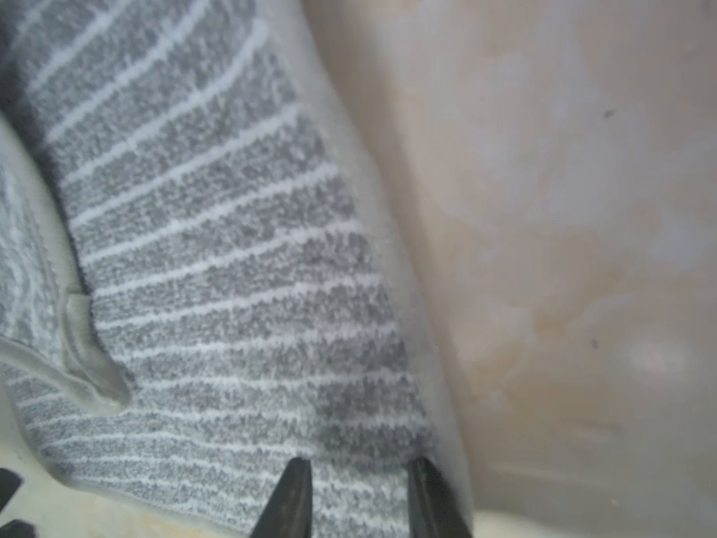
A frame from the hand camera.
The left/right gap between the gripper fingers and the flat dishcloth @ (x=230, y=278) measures 1.6 in left.
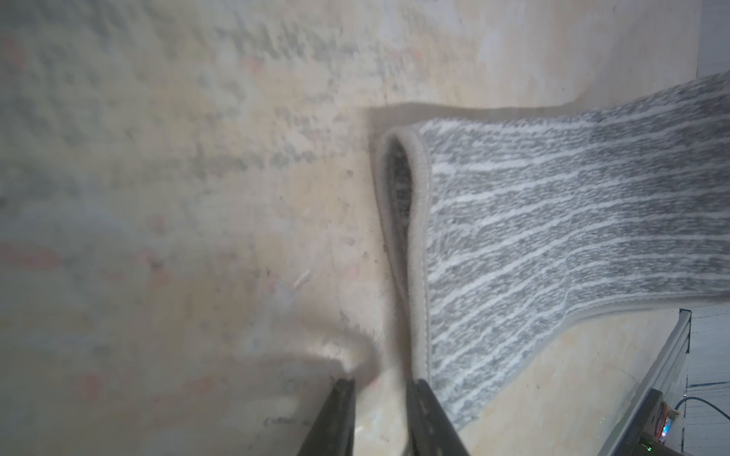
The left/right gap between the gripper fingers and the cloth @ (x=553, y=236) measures 4.2 in right.
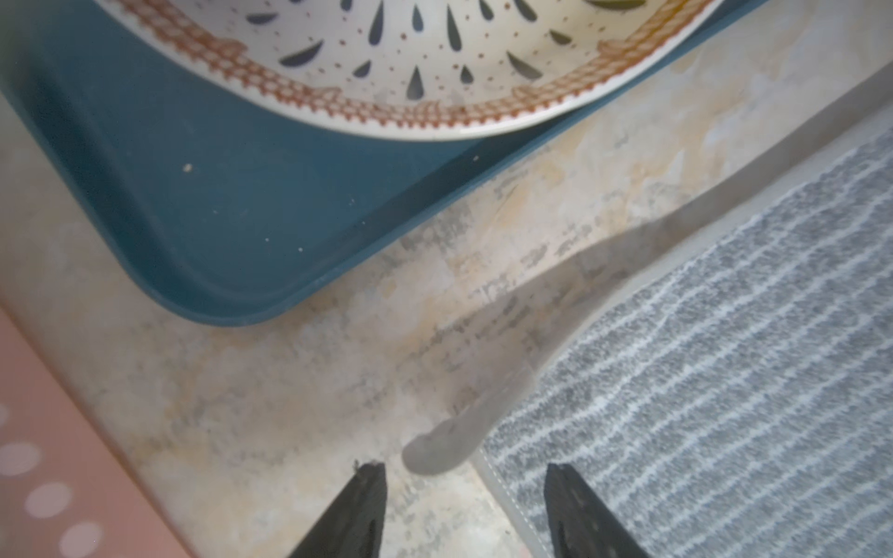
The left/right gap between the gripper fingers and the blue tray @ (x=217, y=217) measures 3.2 in left.
